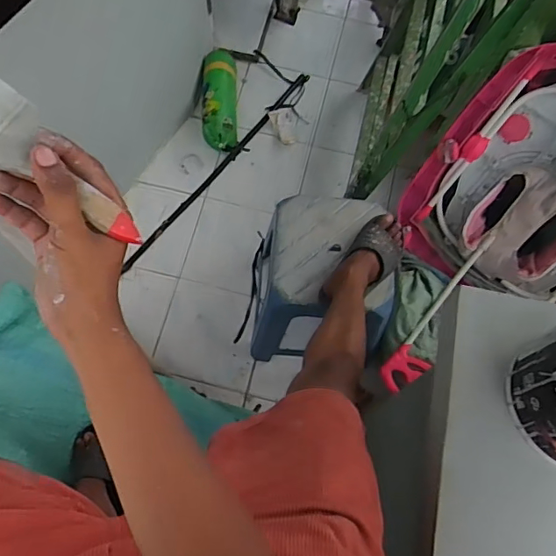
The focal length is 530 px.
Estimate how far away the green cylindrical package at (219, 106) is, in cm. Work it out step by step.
Opposite edges: (219, 48), (219, 151)
Actual span: about 36.2 cm
Span in pixels = 151 - 48 = 103 px
Depth = focal length * actual span / span in pixels = 530 * 36.2 / 103 = 186.3 cm
